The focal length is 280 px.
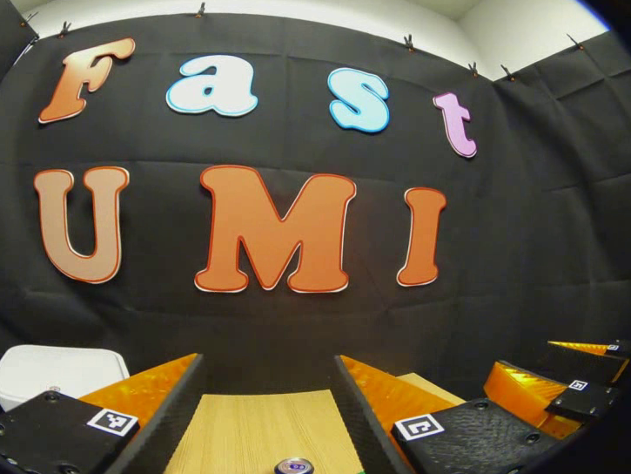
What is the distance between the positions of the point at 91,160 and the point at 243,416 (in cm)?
89.9

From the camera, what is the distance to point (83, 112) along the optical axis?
0.528m

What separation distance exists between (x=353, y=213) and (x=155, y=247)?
507mm

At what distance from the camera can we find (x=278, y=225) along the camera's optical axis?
0.656 m

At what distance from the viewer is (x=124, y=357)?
584 mm

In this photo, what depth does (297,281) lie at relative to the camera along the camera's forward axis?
0.675 m

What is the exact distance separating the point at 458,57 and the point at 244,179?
1.108m

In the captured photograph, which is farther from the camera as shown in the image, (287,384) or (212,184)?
(287,384)

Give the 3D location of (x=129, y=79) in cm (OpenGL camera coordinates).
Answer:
(-53.4, 53.7, -56.5)

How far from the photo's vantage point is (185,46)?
0.606m

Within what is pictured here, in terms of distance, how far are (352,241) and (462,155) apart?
523 millimetres

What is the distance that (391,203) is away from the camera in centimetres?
73.6

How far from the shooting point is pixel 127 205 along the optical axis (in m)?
0.567

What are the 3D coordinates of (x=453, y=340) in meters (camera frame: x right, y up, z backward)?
(0.490, -0.402, -0.826)

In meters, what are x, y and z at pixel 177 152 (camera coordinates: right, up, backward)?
(-0.339, 0.240, -0.606)

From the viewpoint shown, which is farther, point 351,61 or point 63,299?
point 351,61

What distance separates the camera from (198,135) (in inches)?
24.38

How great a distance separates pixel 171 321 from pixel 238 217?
35.4 centimetres

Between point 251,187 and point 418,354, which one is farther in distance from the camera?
point 418,354

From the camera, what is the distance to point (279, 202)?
662 mm

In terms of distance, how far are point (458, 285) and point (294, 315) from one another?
0.534 metres
